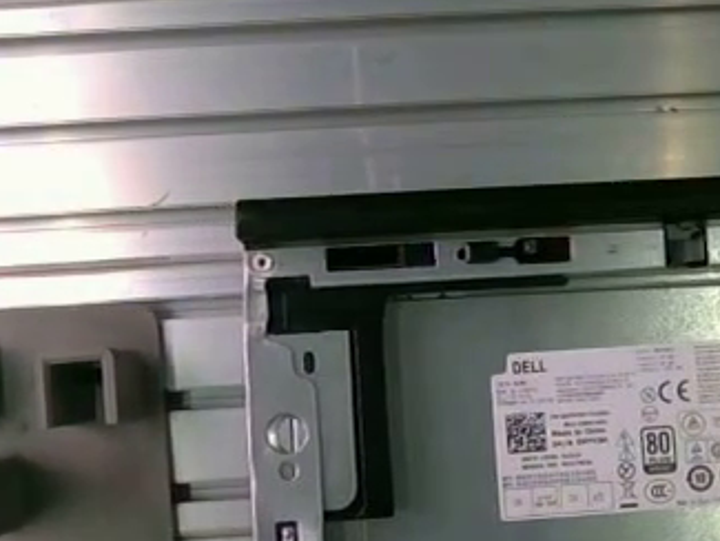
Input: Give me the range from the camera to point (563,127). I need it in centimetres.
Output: The camera is 39.7 cm from point (563,127).
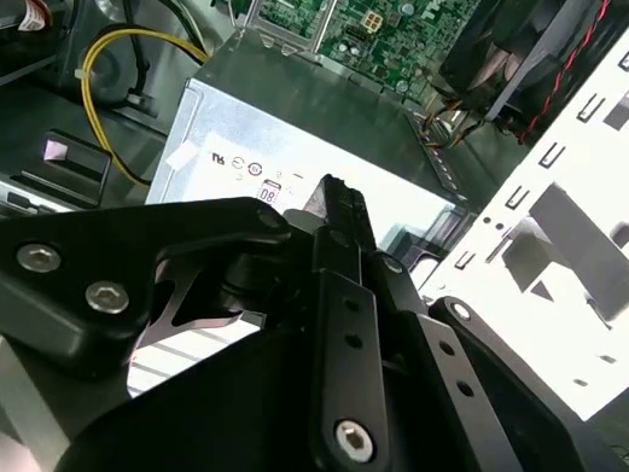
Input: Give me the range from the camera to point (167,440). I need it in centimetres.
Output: The camera is 6.1 cm from point (167,440).
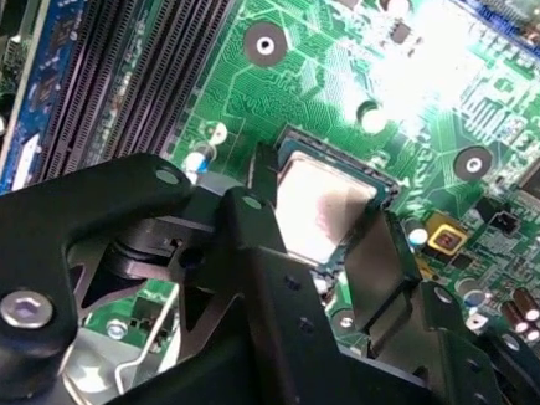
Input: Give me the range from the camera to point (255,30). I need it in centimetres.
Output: The camera is 13.7 cm from point (255,30).
